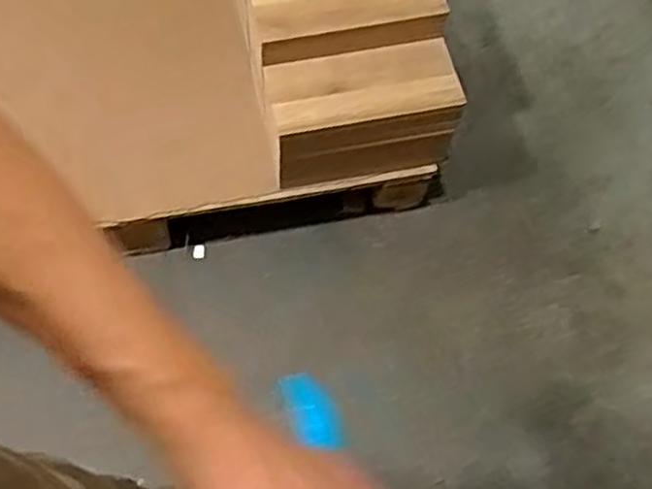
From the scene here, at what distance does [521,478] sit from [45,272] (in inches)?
46.64

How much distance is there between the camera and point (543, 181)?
1546 mm

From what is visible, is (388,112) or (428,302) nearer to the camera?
(388,112)

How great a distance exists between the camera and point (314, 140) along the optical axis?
118.9 centimetres

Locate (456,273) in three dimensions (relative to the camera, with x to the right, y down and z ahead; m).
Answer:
(0.257, 0.056, 1.450)

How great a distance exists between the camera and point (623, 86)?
5.431 ft

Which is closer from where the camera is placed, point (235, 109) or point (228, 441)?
point (228, 441)

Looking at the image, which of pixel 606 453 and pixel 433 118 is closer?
pixel 433 118

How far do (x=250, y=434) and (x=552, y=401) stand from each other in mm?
1115

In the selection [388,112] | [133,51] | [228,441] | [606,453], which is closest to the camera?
[228,441]

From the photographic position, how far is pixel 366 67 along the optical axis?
121.7 cm

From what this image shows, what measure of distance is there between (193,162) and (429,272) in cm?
50.6

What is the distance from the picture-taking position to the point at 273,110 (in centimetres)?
117.4

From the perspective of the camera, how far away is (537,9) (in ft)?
5.657

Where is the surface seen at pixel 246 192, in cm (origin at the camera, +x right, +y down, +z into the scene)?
(-14.1, -9.3, 129.4)

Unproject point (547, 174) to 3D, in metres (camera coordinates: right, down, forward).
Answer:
(0.464, -0.148, 1.554)

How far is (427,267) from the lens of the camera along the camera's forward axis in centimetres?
145.5

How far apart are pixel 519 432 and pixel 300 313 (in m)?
0.454

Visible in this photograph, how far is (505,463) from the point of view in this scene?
1335 millimetres

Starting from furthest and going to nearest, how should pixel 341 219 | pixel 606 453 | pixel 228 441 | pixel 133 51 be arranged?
1. pixel 133 51
2. pixel 341 219
3. pixel 606 453
4. pixel 228 441

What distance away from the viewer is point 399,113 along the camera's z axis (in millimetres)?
1186

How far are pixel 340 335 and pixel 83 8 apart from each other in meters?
0.940

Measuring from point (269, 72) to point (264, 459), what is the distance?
953mm
